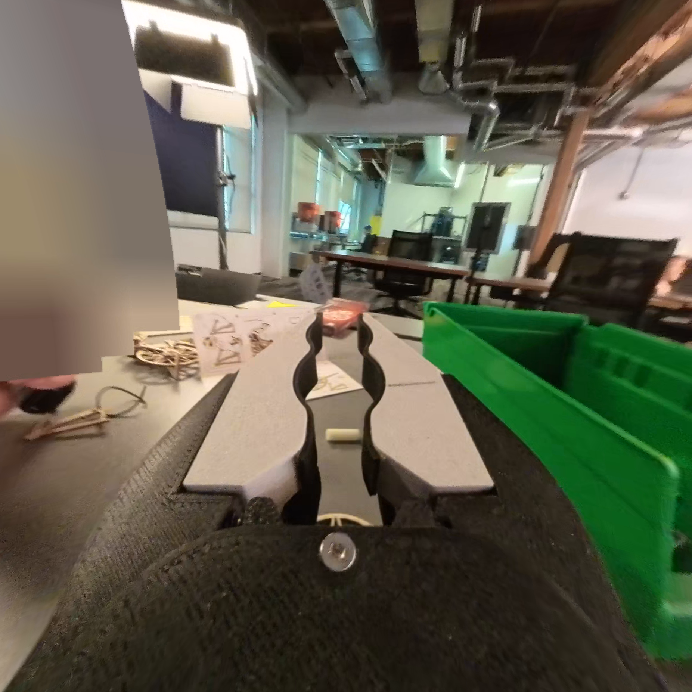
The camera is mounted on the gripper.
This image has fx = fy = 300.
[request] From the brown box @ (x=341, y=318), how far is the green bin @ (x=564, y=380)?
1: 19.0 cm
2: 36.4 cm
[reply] 2: 36.4 cm
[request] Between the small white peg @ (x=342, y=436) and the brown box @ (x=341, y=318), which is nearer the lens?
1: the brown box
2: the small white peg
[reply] 2: the small white peg
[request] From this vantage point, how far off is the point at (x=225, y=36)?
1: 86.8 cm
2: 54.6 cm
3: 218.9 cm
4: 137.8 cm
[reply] 2: 54.6 cm
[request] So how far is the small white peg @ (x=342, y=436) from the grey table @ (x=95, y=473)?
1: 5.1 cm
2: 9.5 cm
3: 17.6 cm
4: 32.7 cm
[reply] 3: 17.6 cm
